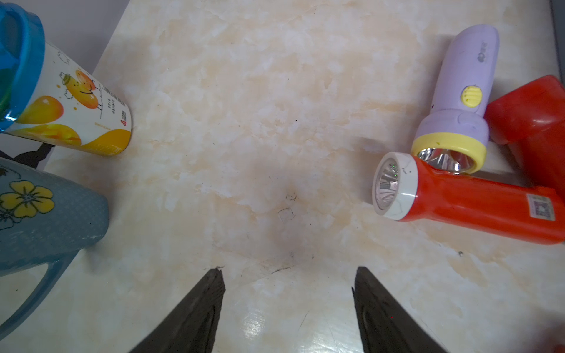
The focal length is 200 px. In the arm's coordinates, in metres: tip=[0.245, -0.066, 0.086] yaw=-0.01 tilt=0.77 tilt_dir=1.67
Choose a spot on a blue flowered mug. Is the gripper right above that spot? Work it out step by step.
Blue flowered mug: pixel (53, 214)
Spot straight below the gripper: (294, 261)
Gap right in the image ≈ -0.175 m
Gap up in the image ≈ 0.035 m
Image right, in the arm's axes = (cos(yaw), sin(yaw)) = (cos(-0.01), sin(-0.01)) = (1.000, -0.010)
Image up, in the arm's axes = (-sin(yaw), cos(yaw)) = (0.010, 1.000)
Move = gap right × image right + gap up × image up = -0.175 × (1.000, -0.010) + 0.035 × (0.010, 1.000) = (-0.175, 0.037) m
New position = tip + move = (0.245, -0.066) + (-0.175, 0.037) = (0.070, -0.029) m
Distance to move = √((-0.175)² + 0.037²) = 0.179 m
Lined up (within 0.02 m)? 0.179 ≥ 0.02, so no
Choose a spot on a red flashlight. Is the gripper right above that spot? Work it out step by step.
Red flashlight: pixel (416, 191)
Spot straight below the gripper: (294, 261)
Gap right in the image ≈ 0.083 m
Gap up in the image ≈ 0.045 m
Image right, in the arm's axes = (cos(yaw), sin(yaw)) = (cos(-0.01), sin(-0.01)) = (1.000, -0.010)
Image up, in the arm's axes = (-sin(yaw), cos(yaw)) = (0.010, 1.000)
Move = gap right × image right + gap up × image up = 0.083 × (1.000, -0.010) + 0.045 × (0.010, 1.000) = (0.083, 0.044) m
New position = tip + move = (0.245, -0.066) + (0.083, 0.044) = (0.328, -0.022) m
Distance to move = √(0.083² + 0.044²) = 0.094 m
Lined up (within 0.02 m)? 0.094 ≥ 0.02, so no
